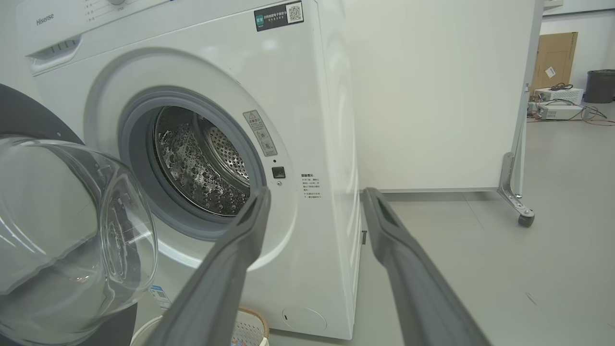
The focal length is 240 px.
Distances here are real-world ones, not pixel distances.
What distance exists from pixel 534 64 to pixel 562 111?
60.87 inches

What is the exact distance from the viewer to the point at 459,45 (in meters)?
0.77

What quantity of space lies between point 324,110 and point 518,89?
0.86 m

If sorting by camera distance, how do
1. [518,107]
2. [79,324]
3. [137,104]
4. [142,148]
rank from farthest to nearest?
[518,107] > [142,148] > [137,104] > [79,324]

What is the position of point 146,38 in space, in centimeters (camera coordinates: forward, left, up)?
(33.1, 22.9, 21.7)

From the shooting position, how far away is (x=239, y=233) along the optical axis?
8.3 cm

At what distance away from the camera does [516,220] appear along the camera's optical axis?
2.670 feet

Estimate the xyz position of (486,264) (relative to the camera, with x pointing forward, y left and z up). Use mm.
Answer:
(673, -530, -221)

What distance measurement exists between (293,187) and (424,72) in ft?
2.44

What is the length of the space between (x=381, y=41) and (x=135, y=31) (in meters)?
0.77

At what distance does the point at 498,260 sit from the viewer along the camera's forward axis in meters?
0.68

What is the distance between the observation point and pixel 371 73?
2.868 feet

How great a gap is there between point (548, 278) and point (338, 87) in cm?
74.7

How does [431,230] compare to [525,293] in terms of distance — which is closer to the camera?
[525,293]

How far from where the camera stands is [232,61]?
0.32 meters

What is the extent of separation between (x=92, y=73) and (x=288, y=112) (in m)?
0.33

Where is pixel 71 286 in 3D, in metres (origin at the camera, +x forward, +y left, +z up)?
(0.241, 0.251, -0.105)

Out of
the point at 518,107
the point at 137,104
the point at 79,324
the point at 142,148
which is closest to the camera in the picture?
the point at 79,324

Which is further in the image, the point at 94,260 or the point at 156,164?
the point at 156,164

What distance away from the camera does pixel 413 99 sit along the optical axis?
87.2cm

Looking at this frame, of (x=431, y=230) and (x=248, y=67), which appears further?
(x=431, y=230)

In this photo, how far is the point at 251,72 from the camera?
1.057 feet

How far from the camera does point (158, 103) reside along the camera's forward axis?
38.6 cm
